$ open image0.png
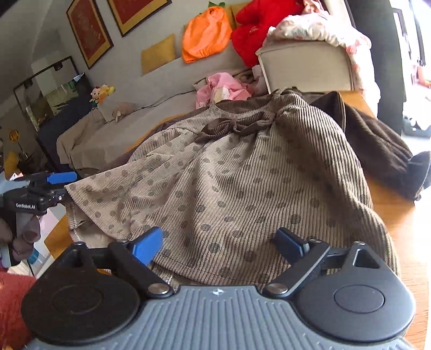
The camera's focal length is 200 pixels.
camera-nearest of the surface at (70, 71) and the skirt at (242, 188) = skirt at (242, 188)
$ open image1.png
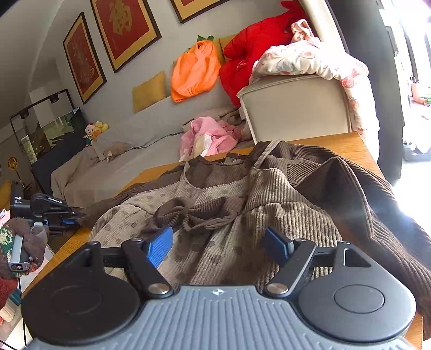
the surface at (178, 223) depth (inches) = 9
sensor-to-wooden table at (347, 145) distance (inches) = 12
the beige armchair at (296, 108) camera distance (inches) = 15
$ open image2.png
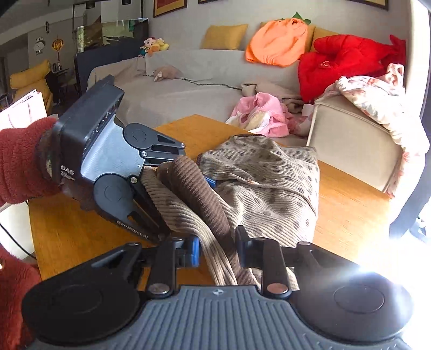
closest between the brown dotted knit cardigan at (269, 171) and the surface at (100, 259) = surface at (100, 259)
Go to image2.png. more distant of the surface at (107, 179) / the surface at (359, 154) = surface at (359, 154)
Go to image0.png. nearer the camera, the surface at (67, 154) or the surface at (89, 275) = surface at (89, 275)
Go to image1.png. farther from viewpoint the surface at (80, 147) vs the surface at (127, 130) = surface at (80, 147)
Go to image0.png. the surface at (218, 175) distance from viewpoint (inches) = 10
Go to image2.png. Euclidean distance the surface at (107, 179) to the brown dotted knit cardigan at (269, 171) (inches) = 8
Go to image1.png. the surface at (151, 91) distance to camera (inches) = 57
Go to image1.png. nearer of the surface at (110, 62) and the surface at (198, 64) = surface at (198, 64)
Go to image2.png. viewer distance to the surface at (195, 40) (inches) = 63
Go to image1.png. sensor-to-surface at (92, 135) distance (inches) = 79
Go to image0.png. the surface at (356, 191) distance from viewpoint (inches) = 5
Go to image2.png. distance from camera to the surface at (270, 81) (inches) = 41
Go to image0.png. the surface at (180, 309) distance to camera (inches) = 2
